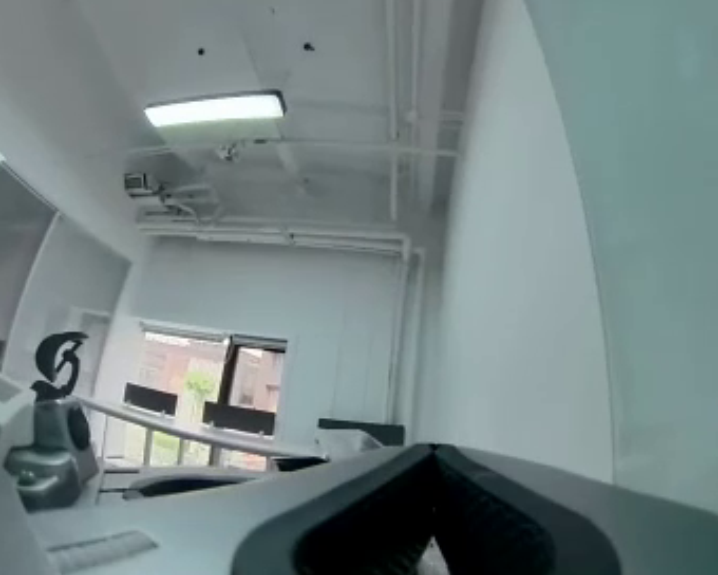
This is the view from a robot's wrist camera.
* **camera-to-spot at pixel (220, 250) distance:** 4.2 metres
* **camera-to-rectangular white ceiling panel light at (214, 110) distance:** 2.2 metres
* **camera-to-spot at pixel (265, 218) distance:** 3.9 metres
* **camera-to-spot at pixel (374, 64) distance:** 2.5 metres
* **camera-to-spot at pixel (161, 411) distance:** 3.4 metres
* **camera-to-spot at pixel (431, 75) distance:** 2.2 metres
